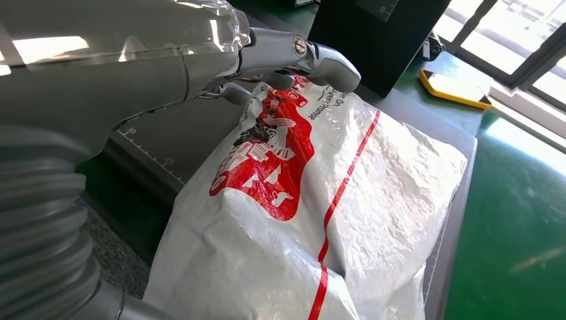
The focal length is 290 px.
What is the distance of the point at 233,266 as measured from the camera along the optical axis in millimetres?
119

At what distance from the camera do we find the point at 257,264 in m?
0.119

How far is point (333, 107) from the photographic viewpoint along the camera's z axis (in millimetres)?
241

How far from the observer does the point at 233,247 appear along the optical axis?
0.412ft

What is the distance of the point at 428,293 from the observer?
215 mm
